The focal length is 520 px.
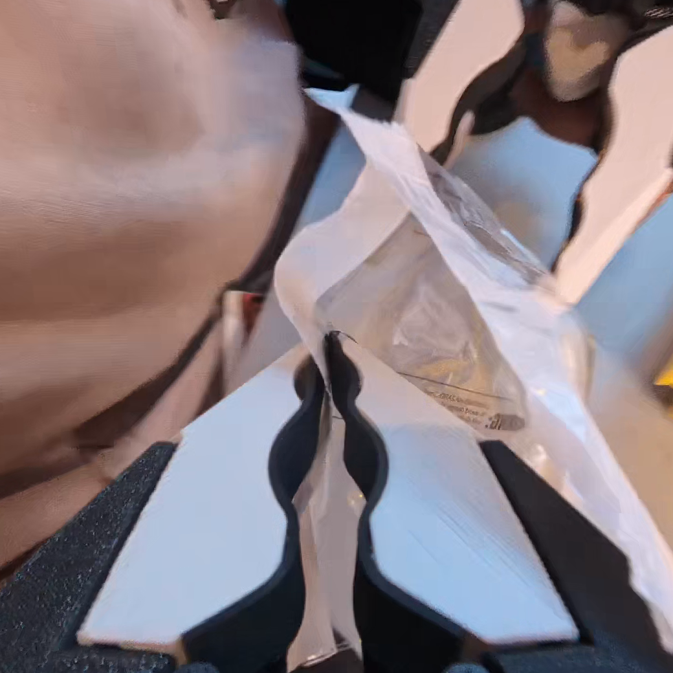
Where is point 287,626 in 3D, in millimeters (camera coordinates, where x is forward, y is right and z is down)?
(69, -7, 41)

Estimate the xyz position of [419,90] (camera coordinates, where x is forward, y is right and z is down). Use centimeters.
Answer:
(19.7, 3.0, -8.6)

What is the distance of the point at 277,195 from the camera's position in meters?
0.287

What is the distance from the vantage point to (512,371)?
0.123 meters

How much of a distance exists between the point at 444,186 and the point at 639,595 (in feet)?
0.387

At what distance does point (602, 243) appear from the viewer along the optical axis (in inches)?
7.01

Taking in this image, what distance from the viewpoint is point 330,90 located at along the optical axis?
1.184 feet

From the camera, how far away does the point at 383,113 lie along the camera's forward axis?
34.3cm

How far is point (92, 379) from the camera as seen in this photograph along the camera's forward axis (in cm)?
20.8

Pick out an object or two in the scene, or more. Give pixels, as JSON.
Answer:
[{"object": "clear plastic bag", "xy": [427, 308]}]

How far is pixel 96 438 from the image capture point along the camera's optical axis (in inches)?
8.88

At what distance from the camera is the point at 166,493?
0.082m
